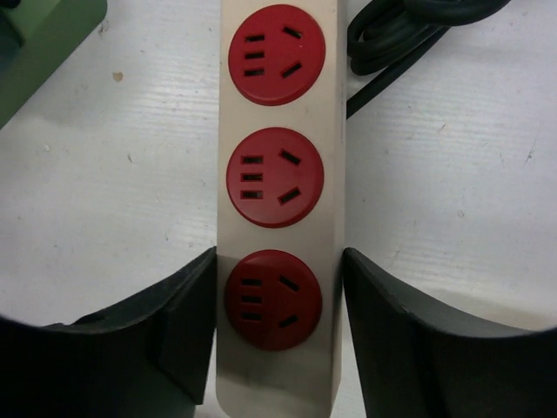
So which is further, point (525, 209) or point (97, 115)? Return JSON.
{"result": "point (97, 115)"}
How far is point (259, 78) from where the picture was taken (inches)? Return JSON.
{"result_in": 4.8}
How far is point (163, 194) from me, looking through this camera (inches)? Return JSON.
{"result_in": 8.2}
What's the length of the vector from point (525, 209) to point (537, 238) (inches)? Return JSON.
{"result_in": 0.7}
